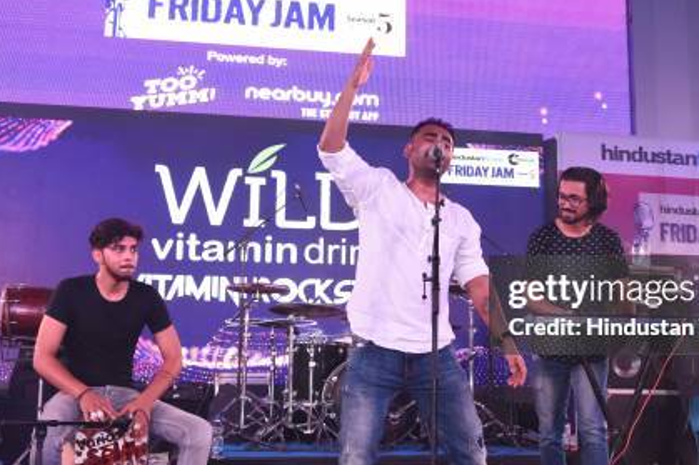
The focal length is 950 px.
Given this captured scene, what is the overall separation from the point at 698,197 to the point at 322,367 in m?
3.40

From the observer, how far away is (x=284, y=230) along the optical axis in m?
7.93

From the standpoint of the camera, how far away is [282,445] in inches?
248

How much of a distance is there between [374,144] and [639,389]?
4488 millimetres

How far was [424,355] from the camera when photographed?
3621mm

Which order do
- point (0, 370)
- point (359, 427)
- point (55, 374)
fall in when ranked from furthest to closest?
point (0, 370)
point (55, 374)
point (359, 427)

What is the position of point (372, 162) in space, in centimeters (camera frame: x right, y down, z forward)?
(20, -60, 810)

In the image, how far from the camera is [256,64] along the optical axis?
8.11m

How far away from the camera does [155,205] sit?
7833mm

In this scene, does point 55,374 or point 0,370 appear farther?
point 0,370

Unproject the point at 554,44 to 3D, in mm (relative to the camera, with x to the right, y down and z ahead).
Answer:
(1878, -1725, 8522)

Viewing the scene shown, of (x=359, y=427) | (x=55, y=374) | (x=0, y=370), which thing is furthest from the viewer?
(x=0, y=370)

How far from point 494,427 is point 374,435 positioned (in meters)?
3.45

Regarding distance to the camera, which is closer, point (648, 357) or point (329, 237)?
point (648, 357)

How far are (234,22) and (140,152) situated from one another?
1.38 metres

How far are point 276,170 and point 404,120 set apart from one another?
1.23 metres

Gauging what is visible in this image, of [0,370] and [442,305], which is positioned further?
[0,370]

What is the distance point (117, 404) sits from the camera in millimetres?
4309

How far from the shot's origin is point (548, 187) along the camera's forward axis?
8.23 m

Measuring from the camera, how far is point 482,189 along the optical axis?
26.9 ft

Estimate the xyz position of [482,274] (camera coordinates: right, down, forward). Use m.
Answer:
(0.57, 0.18, 4.00)

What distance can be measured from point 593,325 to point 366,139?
467 cm

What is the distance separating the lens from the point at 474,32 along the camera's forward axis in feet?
27.8
